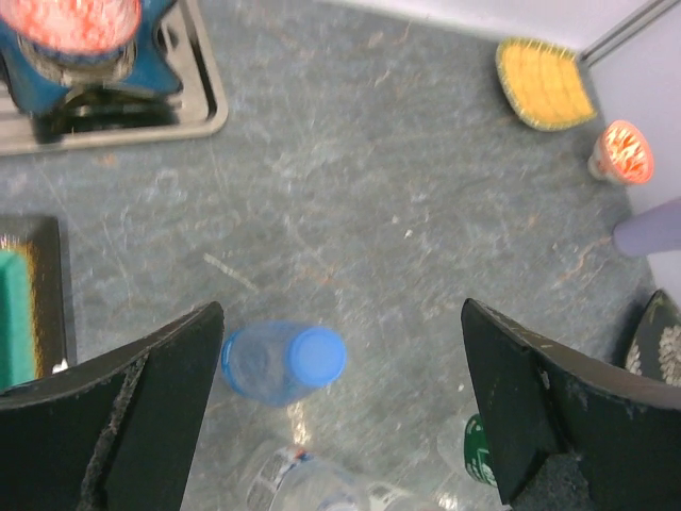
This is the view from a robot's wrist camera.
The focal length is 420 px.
Input: What is the distance between the camera and the greenish bottle near (476,448), in cm? No need to be exact.
Output: 40
Input: Which is closest to the camera between the blue-tinted bottle near (282,362) and the point at (534,229)?
Output: blue-tinted bottle near (282,362)
Input: Distance of the greenish bottle near (476,448) relative to the point at (259,184), in cm? No need to be exact.
Output: 36
Input: Camera distance of the point at (362,40), in cm? No need to be exact.
Output: 60
Input: How far does the blue-tinted bottle near (282,362) sit from the point at (534,229), in cm? No need to be exact.
Output: 53
